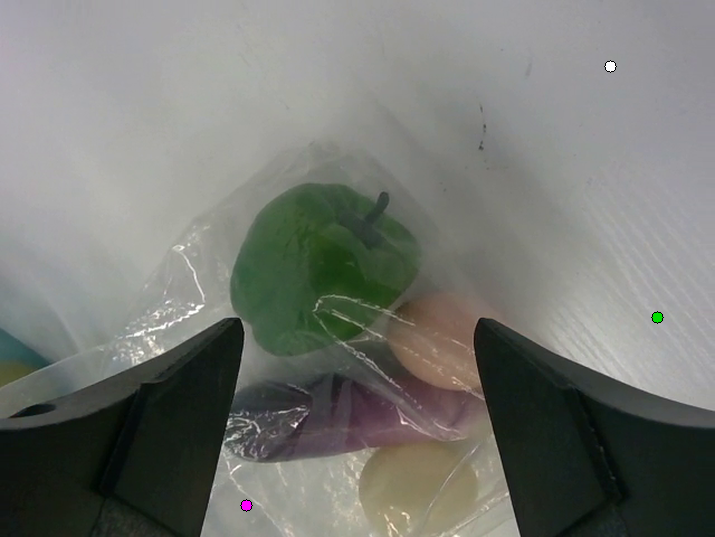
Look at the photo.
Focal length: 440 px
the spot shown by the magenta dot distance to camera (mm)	286
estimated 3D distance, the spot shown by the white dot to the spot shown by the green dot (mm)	123
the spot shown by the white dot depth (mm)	209
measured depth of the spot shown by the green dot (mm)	208
